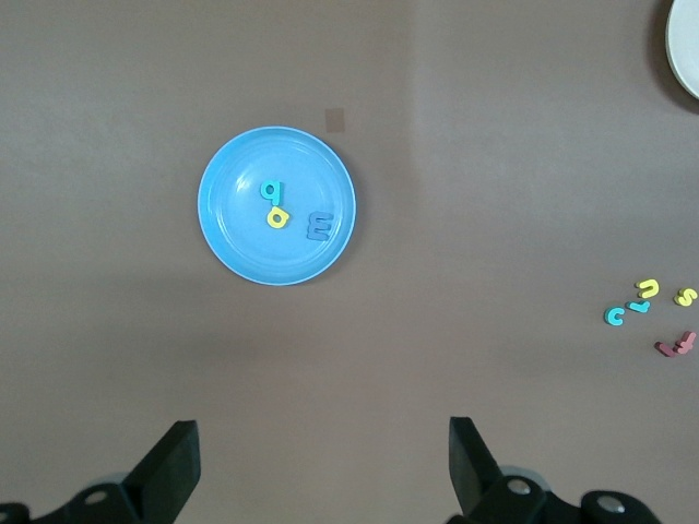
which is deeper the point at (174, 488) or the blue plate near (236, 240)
the blue plate near (236, 240)
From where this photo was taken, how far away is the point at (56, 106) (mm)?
535 millimeters
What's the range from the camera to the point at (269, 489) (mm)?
613 millimeters
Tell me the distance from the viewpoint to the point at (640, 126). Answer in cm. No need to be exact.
54 centimeters
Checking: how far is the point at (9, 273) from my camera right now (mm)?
566 millimeters
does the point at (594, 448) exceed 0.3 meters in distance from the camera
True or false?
true
